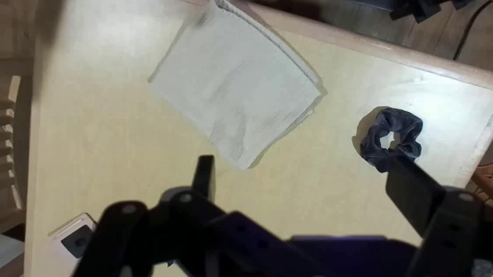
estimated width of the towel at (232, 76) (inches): 9.1
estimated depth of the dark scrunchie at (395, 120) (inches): 18.7
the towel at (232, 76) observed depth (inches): 19.6
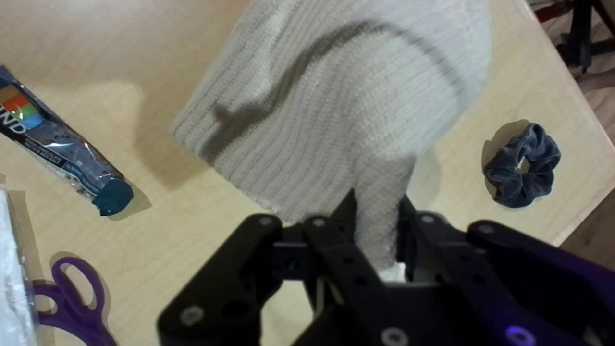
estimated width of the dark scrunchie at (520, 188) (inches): 3.9
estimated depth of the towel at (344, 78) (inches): 6.0
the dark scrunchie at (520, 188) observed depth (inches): 16.8
